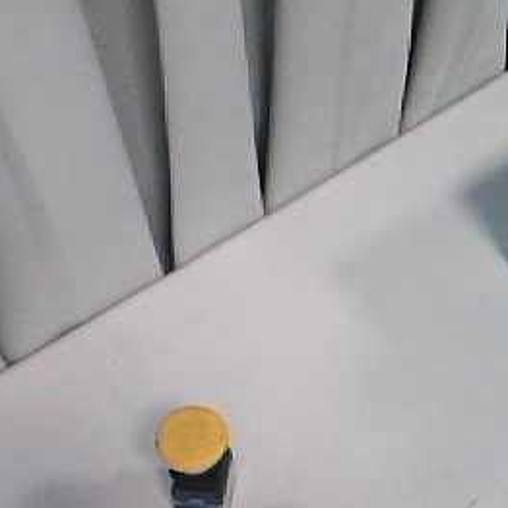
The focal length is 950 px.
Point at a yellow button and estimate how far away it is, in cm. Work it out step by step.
Position in the image: (190, 441)
Opposite edges: (167, 463), (217, 413)
Size in the image = sqrt((217 - 167)^2 + (463 - 413)^2) = 71 px
True size ≈ 3.7 cm
Distance from the camera = focal length * true size / size in the image = 950 * 3.7 / 71 = 49.5 cm
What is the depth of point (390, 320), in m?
0.627
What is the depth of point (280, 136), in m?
0.609
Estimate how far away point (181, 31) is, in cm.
46.5
